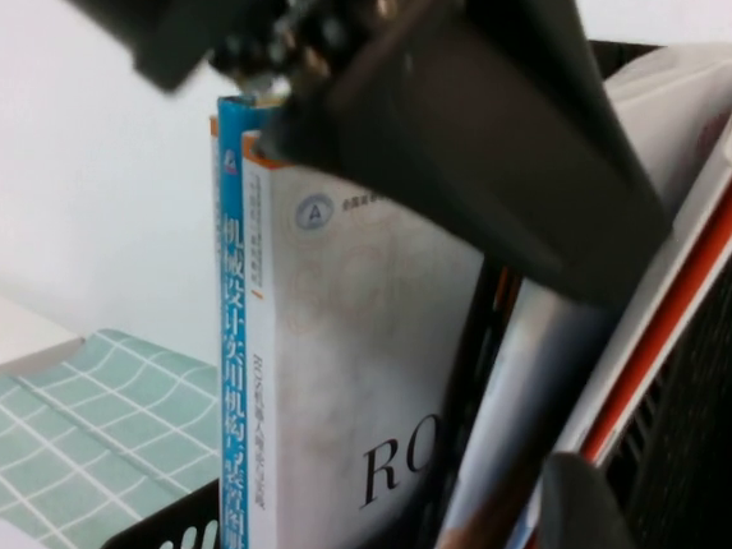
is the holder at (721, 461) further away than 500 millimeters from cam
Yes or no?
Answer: no
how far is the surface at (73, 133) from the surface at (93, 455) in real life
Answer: approx. 339 millimeters
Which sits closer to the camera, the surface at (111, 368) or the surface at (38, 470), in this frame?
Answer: the surface at (38, 470)
